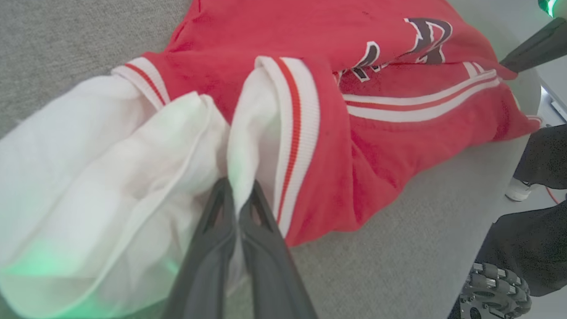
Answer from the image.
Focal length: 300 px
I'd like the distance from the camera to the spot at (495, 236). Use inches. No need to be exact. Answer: 26 in
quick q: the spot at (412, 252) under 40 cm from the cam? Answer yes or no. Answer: yes
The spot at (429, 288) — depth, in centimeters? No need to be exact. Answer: 18 cm
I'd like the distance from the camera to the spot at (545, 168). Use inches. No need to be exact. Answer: 37 in
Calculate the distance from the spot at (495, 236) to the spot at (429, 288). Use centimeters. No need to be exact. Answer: 60 cm
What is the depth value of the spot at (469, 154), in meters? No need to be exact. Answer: 0.24 m
